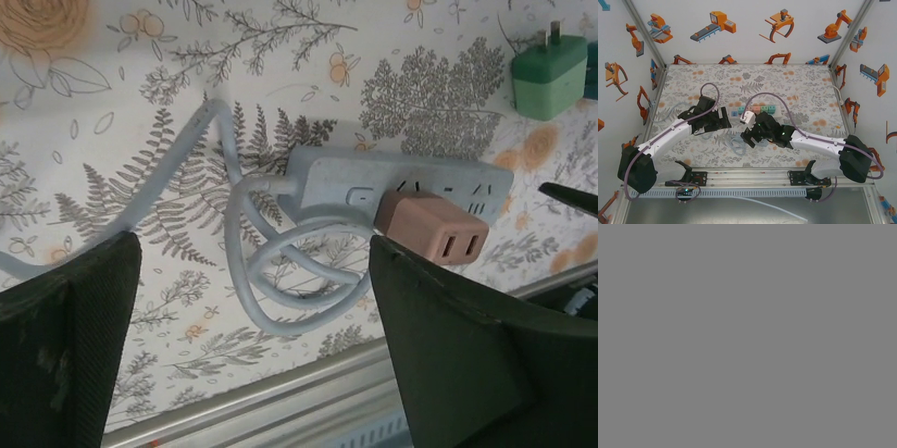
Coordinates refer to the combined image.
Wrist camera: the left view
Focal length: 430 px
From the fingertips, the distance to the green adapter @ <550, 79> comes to 9.9 inches.
